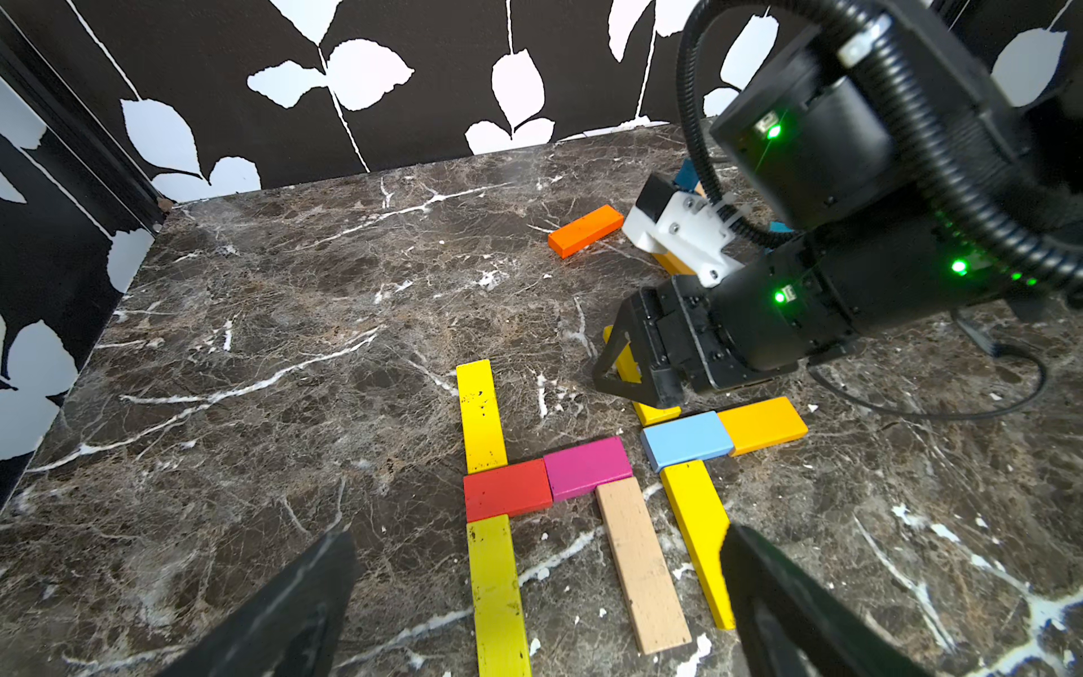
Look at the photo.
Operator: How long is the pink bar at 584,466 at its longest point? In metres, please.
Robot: 0.059 m.
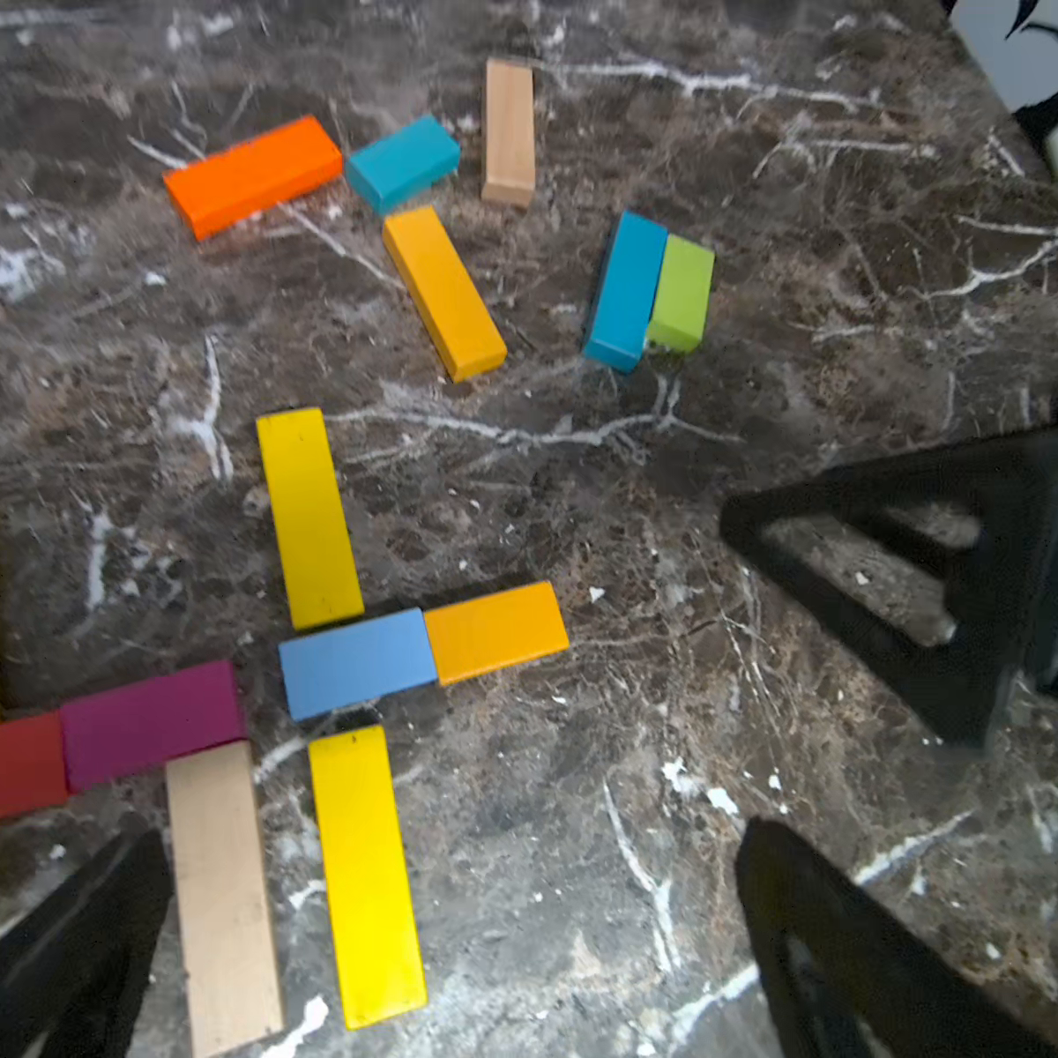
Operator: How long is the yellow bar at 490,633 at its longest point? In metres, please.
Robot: 0.059 m.
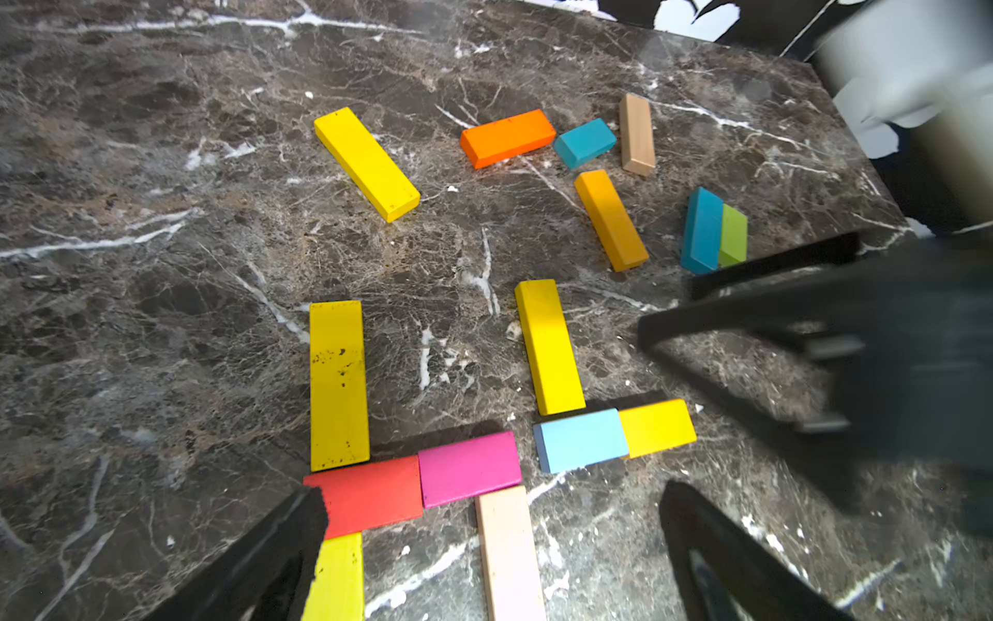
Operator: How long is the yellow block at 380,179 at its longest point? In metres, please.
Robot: 0.094 m.
